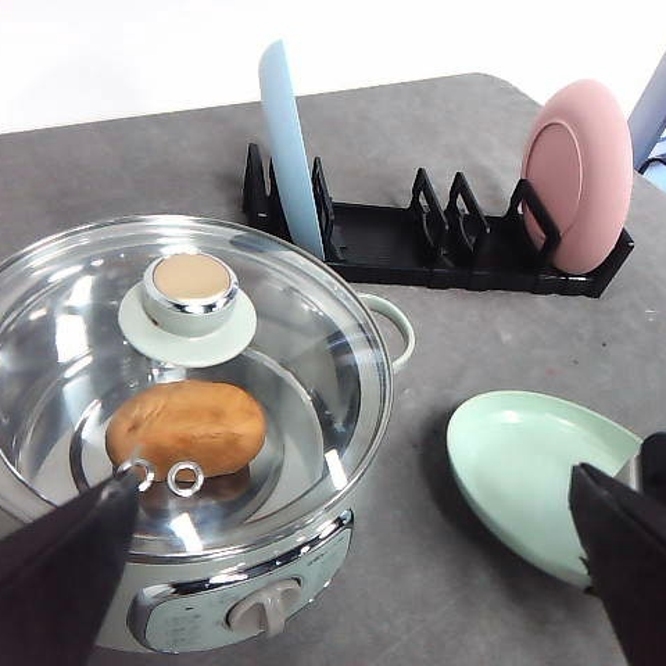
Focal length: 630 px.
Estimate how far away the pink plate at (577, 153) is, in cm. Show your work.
Real size ~ 17.5 cm
Edges: (554, 95), (610, 250)
Size in the image = sqrt((610 - 554)**2 + (250 - 95)**2) = 165 px
Depth = focal length * real size / size in the image = 630 * 17.5 / 165 = 66.8 cm
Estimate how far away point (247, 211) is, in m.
0.674
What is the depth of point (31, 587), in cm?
8.8
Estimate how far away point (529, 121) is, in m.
1.044
